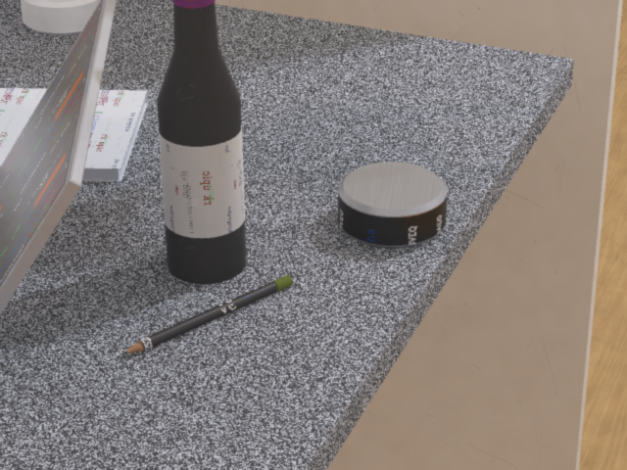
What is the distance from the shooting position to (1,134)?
1402 mm

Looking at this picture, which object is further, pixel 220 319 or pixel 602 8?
pixel 602 8

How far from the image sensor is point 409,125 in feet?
4.720

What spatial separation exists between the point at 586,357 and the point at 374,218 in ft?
2.357

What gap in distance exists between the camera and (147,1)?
169.0 cm

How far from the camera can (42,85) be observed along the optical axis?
4.975ft

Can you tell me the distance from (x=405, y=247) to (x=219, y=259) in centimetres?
14.8

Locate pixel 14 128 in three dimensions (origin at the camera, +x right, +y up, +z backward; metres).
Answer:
(-0.258, 0.092, -1.412)

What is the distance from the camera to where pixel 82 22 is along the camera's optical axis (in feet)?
5.286

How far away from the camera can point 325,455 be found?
1062mm

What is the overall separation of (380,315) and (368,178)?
14.7 centimetres

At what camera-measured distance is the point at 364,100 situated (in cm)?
148.4

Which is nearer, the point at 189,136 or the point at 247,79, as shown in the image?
the point at 189,136

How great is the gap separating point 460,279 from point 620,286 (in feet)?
3.262

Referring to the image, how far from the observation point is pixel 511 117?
1450mm

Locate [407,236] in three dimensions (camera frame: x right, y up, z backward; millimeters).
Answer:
(71, -1, -1248)

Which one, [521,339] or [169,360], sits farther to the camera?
[521,339]
